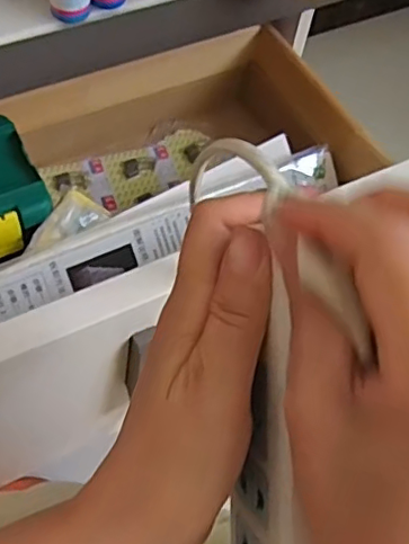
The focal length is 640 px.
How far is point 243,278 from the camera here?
8.54 inches

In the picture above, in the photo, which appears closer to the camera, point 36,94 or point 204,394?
point 204,394

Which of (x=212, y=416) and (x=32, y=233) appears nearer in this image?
(x=212, y=416)

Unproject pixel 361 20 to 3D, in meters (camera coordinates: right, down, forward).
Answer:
(0.292, -0.471, 1.206)

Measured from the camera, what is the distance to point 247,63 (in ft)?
2.202

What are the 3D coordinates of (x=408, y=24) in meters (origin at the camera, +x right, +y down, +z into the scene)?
(0.384, -0.468, 1.222)

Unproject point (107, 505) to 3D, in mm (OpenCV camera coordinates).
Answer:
(-32, 76, 209)

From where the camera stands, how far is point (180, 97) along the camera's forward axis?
2.282 ft

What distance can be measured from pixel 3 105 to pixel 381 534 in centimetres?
50.3

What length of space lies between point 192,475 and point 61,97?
0.468m

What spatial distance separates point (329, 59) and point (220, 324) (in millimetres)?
1162

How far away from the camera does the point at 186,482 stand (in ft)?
0.662

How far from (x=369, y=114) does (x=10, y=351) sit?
3.497ft

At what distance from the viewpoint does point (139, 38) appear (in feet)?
1.884

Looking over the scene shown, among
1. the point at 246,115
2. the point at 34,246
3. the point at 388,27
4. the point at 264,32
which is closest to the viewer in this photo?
the point at 34,246

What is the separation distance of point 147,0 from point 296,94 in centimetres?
20.4

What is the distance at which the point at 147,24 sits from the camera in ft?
1.850

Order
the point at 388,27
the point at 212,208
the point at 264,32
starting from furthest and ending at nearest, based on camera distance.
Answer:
the point at 388,27, the point at 264,32, the point at 212,208

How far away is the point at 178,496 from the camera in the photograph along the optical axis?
7.95 inches

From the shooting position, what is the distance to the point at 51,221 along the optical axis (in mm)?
511

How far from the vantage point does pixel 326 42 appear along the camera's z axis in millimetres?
1260

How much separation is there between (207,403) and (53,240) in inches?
13.31

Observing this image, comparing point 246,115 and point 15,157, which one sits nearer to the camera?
point 15,157
